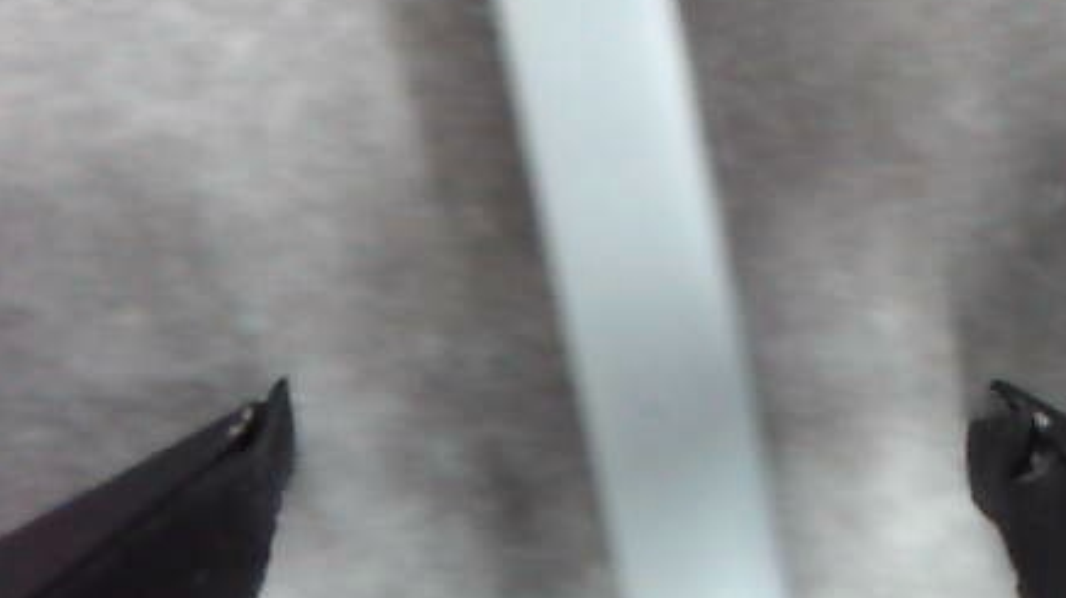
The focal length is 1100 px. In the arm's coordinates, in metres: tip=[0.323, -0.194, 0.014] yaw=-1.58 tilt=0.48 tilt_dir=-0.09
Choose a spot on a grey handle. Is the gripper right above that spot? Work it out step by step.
Grey handle: at (606, 225)
Where the gripper would land: (637, 423)
Offset right in the picture ≈ -0.004 m
Offset up in the picture ≈ 0.023 m
Picture right, in the arm's axes = (cos(yaw), sin(yaw)) = (cos(-1.58), sin(-1.58)) = (-0.009, -1.000)
Picture up, in the arm's axes = (-sin(yaw), cos(yaw)) = (1.000, -0.009)
Move = offset right · picture right + offset up · picture up = -0.004 · (-0.009, -1.000) + 0.023 · (1.000, -0.009) = (0.023, 0.004) m
New position = tip + move = (0.323, -0.194) + (0.023, 0.004) = (0.346, -0.190) m
Distance to move = √(0.023² + 0.004²) = 0.023 m
Lined up (within 0.02 m)? 0.023 ≥ 0.02, so no
